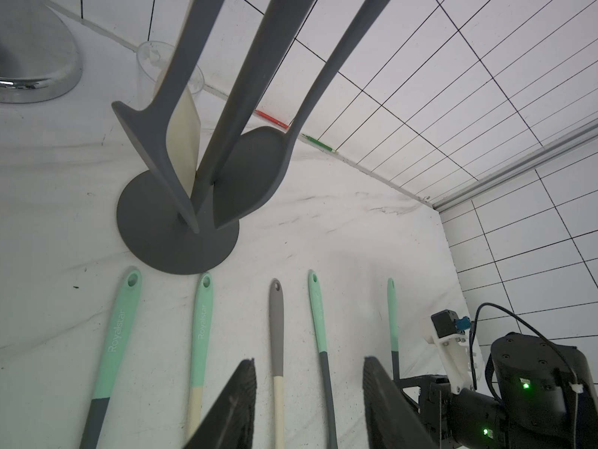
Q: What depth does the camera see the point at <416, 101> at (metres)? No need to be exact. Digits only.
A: 0.50
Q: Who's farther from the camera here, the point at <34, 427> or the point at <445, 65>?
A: point at <445, 65>
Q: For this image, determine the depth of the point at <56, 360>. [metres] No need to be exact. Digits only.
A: 0.21
